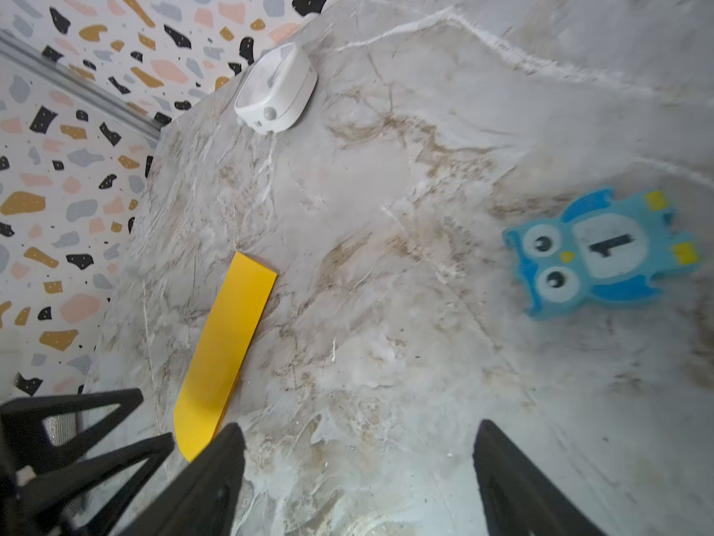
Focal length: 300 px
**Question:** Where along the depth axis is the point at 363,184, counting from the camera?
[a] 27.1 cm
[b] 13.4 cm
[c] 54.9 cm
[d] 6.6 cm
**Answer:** a

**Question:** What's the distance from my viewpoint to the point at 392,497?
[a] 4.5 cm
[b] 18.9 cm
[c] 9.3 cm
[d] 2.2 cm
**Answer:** b

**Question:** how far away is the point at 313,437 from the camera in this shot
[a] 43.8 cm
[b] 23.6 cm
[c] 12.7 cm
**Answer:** b

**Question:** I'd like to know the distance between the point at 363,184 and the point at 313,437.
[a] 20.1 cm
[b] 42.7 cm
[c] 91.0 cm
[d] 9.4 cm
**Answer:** a

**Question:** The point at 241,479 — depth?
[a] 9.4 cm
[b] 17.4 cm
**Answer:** a

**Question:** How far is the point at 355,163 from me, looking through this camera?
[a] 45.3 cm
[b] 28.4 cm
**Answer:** b

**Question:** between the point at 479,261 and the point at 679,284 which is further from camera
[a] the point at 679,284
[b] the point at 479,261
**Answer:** b

